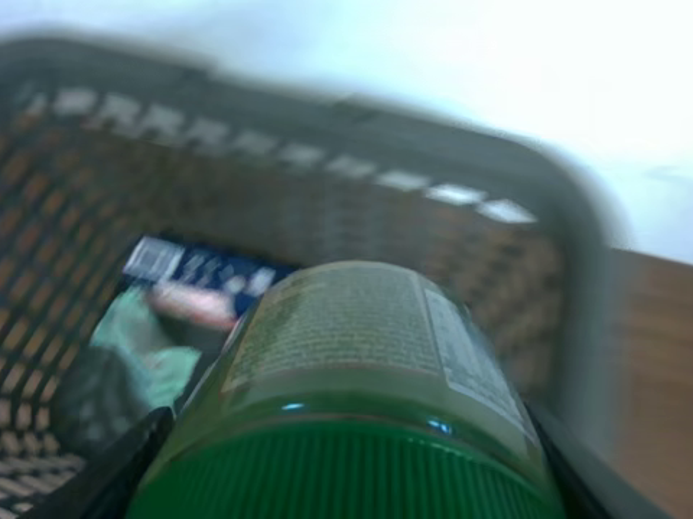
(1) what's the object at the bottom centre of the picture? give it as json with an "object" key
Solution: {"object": "jar"}
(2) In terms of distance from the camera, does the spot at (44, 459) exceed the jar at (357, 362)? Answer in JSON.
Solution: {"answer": true}
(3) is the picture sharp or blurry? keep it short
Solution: blurry, especially the background
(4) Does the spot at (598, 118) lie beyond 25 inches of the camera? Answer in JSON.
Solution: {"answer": false}
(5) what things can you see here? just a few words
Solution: green-lidded jar, grey basket, dark blue packet, mint green item, wooden surface
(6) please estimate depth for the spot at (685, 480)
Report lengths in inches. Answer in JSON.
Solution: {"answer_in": 17.4}
